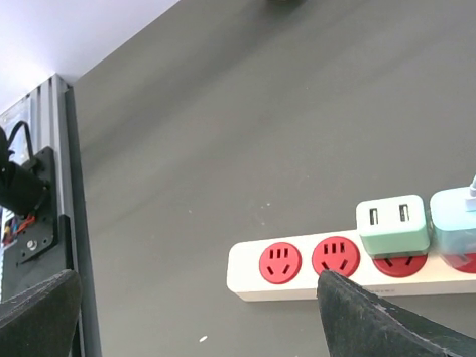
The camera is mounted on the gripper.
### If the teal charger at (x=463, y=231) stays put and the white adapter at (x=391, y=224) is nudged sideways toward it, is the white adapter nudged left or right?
right

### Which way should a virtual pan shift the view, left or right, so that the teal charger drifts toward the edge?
left

